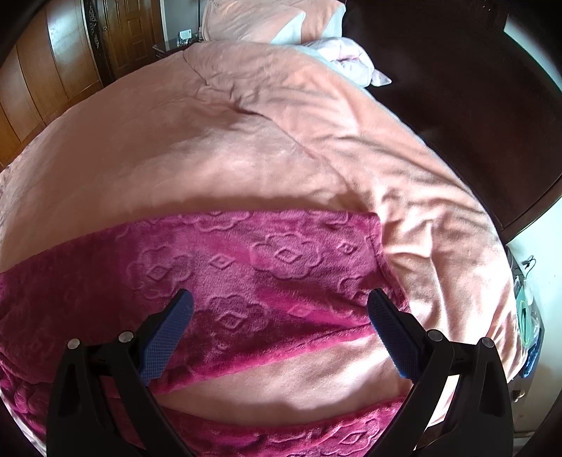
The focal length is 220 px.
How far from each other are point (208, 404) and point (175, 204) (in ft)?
0.894

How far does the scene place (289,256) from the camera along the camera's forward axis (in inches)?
10.92

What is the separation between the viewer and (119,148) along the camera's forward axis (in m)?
0.347

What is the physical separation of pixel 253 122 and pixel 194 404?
47.7 centimetres

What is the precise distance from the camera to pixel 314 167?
361 millimetres

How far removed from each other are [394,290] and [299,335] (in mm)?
143

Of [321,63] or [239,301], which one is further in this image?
[321,63]

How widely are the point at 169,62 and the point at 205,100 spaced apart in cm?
55.3

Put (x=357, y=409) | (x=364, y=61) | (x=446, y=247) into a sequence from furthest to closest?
(x=364, y=61), (x=446, y=247), (x=357, y=409)

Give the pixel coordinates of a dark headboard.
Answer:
(456,88)

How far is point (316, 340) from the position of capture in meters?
0.230

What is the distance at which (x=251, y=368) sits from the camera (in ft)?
0.713

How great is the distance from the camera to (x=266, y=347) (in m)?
0.218

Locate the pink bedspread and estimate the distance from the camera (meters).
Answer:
[210, 148], 0.336 meters

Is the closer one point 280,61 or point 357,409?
point 357,409

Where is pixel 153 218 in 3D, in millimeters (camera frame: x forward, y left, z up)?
(262, 171, 22)

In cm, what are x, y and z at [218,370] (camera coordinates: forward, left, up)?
(19.7, 6.5, -15.0)

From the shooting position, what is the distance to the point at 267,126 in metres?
0.389

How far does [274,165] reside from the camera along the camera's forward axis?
1.136 ft
